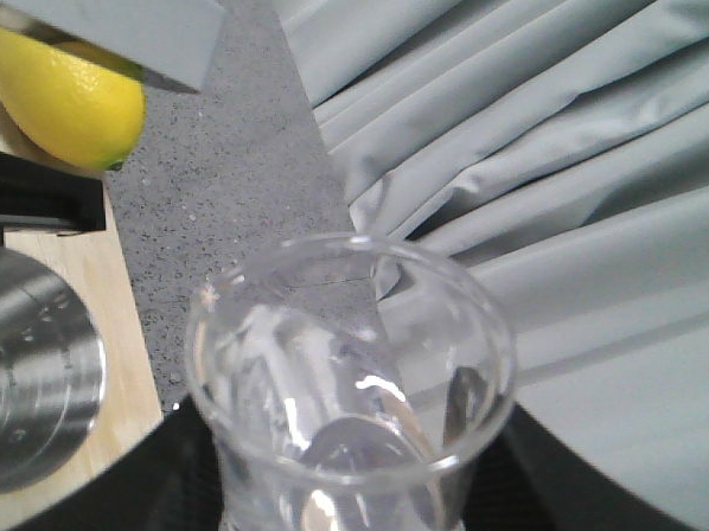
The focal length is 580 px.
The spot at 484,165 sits 21 inches from the camera.
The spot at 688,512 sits 19 inches from the camera.
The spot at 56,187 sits 7 inches from the camera.
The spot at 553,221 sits 21 inches from the camera.
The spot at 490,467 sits 4 inches from the camera.
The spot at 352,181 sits 25 inches from the camera.
